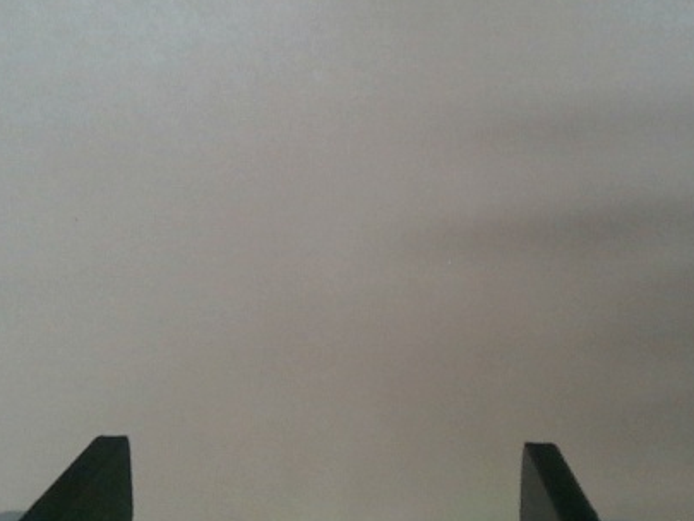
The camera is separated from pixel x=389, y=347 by 65.5 cm.
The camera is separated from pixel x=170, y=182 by 61.5 cm.
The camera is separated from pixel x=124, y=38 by 57.9 cm.
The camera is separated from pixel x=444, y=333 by 64.9 cm.
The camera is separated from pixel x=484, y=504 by 70.4 cm.
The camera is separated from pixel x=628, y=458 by 68.2 cm.
